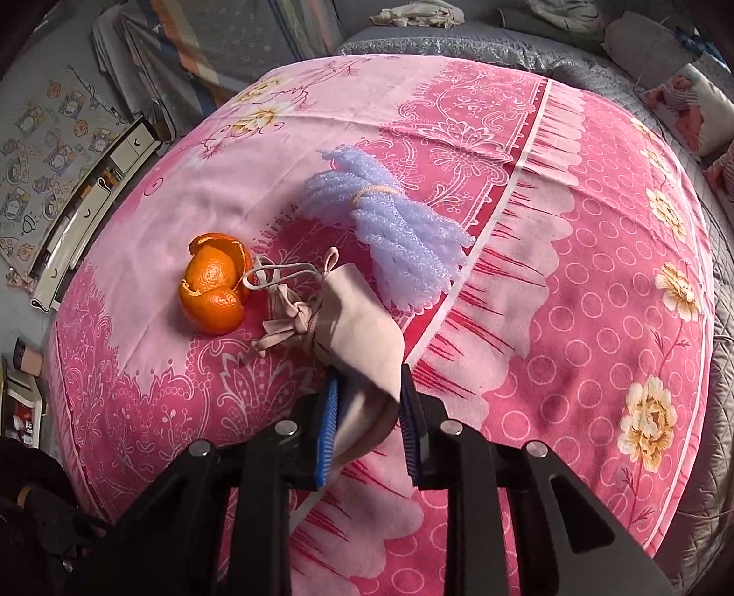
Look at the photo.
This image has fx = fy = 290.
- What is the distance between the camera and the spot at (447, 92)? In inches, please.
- 9.6 inches
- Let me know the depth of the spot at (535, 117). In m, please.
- 0.200 metres
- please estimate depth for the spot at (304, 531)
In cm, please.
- 10.0 centimetres
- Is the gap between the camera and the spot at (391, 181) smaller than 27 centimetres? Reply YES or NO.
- YES
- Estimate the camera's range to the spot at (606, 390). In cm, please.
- 9.8 centimetres
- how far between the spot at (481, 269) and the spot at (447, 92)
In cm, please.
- 23.1 centimetres
